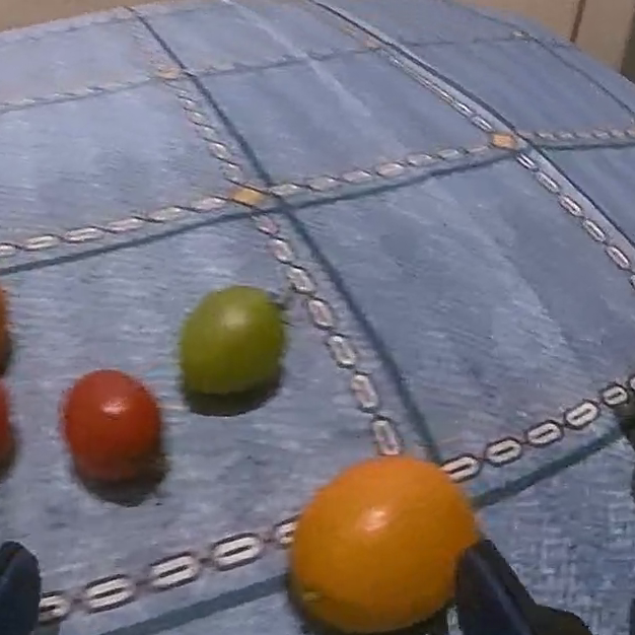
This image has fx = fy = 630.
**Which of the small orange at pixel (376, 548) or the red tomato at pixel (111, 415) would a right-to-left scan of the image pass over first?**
The small orange

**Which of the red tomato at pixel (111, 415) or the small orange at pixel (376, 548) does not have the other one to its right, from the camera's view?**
The small orange

